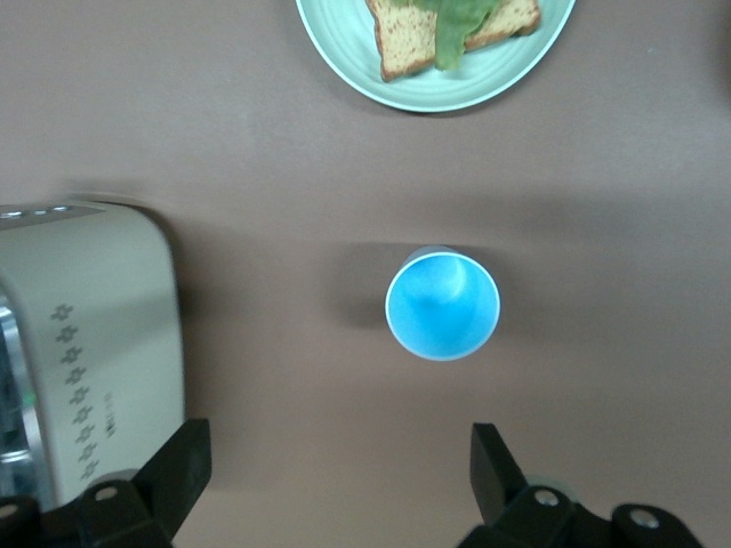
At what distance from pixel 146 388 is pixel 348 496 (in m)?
0.23

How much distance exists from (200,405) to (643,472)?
0.43 m

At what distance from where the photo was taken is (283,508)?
451 mm

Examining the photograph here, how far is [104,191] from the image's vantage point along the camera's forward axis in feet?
1.24

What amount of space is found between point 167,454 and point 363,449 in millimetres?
327

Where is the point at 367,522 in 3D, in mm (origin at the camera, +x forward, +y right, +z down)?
(449, -2, 248)

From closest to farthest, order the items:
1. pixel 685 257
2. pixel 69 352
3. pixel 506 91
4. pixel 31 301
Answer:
pixel 31 301 < pixel 69 352 < pixel 506 91 < pixel 685 257

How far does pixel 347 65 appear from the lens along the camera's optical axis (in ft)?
1.06

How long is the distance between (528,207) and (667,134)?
11.6 cm

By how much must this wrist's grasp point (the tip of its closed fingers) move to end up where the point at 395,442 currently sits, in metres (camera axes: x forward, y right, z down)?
(0.258, 0.036, 0.094)

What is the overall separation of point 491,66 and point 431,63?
47 mm

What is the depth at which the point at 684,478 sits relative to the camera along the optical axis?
1.354 ft

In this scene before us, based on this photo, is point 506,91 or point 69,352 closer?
point 69,352

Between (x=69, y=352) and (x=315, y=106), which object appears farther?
(x=315, y=106)

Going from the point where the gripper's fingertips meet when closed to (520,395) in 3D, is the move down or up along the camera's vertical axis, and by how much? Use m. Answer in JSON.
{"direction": "down", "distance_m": 0.044}

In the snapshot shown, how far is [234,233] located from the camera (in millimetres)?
380

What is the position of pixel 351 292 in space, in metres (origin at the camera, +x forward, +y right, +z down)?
(0.387, -0.016, 0.012)

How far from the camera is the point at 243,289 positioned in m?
0.39

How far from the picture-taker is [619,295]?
372mm

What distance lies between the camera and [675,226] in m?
0.35

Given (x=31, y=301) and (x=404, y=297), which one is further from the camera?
(x=404, y=297)

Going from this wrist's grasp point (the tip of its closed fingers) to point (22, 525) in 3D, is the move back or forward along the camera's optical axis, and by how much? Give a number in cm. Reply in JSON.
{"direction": "back", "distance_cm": 6.9}

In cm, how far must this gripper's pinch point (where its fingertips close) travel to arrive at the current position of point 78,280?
20.5

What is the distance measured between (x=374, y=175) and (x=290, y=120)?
79 mm

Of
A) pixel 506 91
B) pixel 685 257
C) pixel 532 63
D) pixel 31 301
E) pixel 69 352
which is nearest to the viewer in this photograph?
pixel 31 301

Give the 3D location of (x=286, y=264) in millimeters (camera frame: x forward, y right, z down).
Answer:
(384, -72, -13)

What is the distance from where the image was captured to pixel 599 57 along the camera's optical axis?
32.7 centimetres
